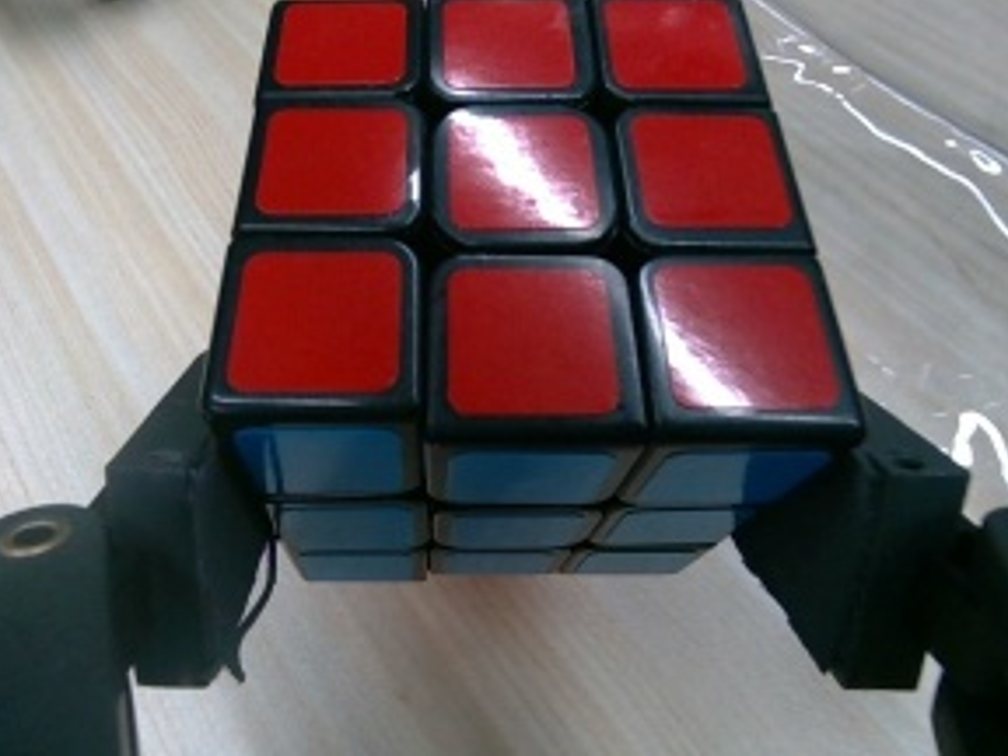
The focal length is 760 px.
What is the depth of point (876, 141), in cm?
21.8
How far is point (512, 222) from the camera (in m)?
0.076
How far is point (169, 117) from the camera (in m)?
0.224
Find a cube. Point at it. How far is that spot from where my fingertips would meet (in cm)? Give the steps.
Where the fingertips would meet: pixel (492, 380), depth: about 11.2 cm
Cube: pixel (533, 432), depth: about 6.7 cm
Forward = object depth - fingertip depth = 6.7 - 11.2 = -4.5 cm
Right of the fingertips: about 0.0 cm
Down from the fingertips: about 0.2 cm
Distance = sqrt(forward^2 + right^2 + down^2) = sqrt((-4.5)^2 + 0.0^2 + 0.2^2) = 4.5 cm
